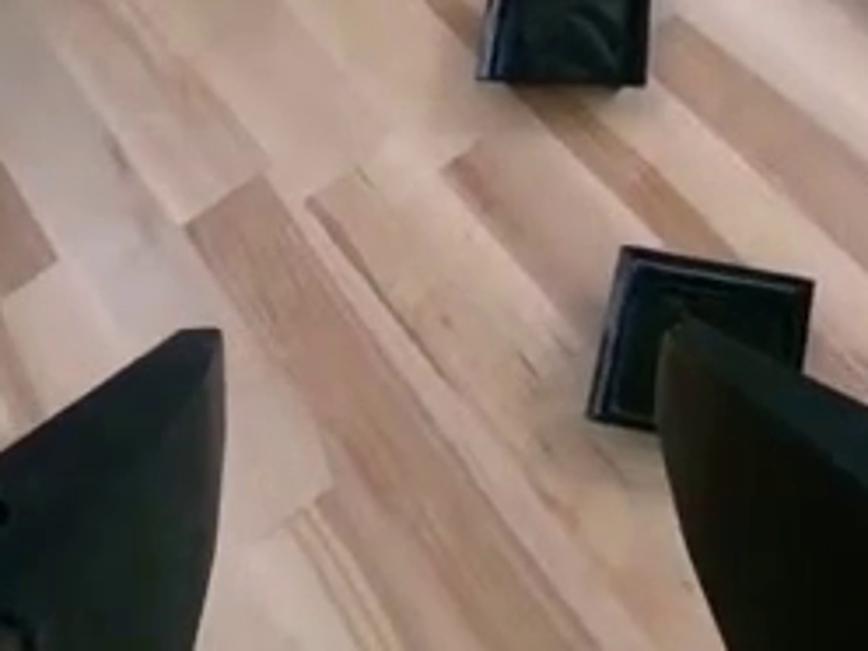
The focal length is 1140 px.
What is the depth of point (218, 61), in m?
0.475
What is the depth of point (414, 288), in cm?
40.7
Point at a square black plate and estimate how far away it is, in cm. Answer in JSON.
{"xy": [565, 1], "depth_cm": 44.1}
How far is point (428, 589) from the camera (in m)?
0.355
